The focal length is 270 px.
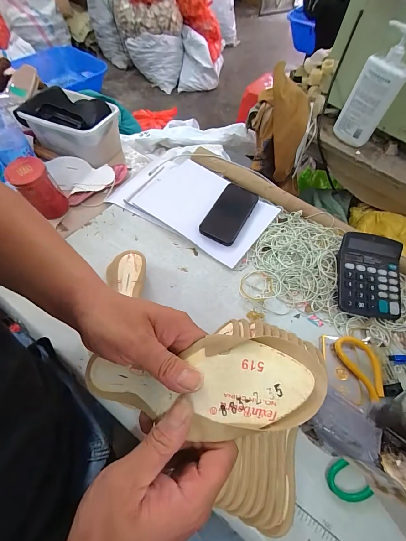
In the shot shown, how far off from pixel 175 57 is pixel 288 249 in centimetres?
237.8

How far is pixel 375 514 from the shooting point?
12.33 inches

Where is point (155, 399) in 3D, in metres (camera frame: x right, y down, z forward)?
(-0.042, 0.117, 0.240)

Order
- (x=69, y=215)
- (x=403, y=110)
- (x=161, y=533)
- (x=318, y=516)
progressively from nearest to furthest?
(x=161, y=533) → (x=318, y=516) → (x=69, y=215) → (x=403, y=110)

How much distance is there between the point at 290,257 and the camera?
1.644 ft

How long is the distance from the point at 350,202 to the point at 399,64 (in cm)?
42.8

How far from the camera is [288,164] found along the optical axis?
93.0 centimetres

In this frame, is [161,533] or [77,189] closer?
[161,533]

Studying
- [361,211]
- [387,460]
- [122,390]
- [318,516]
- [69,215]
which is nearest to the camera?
[387,460]

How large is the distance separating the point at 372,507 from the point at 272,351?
0.995ft

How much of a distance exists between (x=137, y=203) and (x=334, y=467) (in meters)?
0.564

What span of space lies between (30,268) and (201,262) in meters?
0.293

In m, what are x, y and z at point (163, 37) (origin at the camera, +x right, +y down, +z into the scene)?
(-0.279, -1.724, 2.115)

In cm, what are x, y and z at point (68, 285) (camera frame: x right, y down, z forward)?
(-12.1, 1.5, 25.3)

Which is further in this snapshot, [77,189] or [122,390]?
[77,189]

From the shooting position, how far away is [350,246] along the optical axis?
0.467 m

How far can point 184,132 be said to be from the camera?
956 mm

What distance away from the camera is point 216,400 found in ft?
0.690

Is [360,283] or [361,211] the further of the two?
[361,211]

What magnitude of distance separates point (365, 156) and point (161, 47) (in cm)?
206.8

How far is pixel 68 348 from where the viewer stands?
1.396 feet

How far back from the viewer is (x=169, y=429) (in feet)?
0.648

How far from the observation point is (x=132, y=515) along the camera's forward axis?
0.167 metres
